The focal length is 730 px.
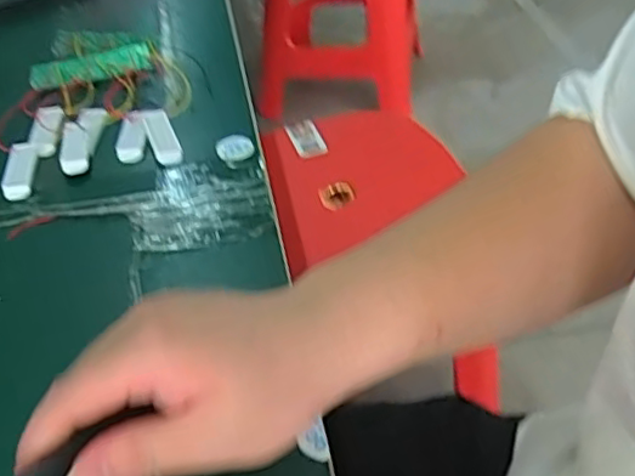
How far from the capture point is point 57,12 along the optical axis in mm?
751

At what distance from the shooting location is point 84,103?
0.593m

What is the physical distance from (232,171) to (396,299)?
0.781ft

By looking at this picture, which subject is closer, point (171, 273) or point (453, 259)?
point (453, 259)

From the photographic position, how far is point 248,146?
0.551 meters

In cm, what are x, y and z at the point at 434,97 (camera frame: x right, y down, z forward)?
(29.0, -35.3, 185.9)

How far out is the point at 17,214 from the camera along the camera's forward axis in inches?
19.69

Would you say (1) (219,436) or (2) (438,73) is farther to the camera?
(2) (438,73)

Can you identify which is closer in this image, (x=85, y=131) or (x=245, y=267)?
(x=245, y=267)

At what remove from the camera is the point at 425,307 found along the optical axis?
33.1 centimetres

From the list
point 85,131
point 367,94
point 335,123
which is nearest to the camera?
point 85,131

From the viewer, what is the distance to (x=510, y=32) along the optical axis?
79.90 inches

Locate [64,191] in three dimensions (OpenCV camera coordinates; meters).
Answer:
(-0.186, -0.034, 0.518)

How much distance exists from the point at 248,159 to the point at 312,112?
3.998 ft

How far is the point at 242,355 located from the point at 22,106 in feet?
1.316

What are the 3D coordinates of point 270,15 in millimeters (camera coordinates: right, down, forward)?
(-115, -540, 1750)

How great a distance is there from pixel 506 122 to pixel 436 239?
1648 mm

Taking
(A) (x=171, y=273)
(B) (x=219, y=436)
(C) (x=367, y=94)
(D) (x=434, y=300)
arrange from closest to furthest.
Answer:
1. (B) (x=219, y=436)
2. (D) (x=434, y=300)
3. (A) (x=171, y=273)
4. (C) (x=367, y=94)

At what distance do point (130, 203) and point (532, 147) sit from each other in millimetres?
267

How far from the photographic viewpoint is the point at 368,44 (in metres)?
1.783

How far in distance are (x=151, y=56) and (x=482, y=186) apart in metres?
0.362

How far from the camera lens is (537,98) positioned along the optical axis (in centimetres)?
194.1

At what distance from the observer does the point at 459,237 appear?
0.356m
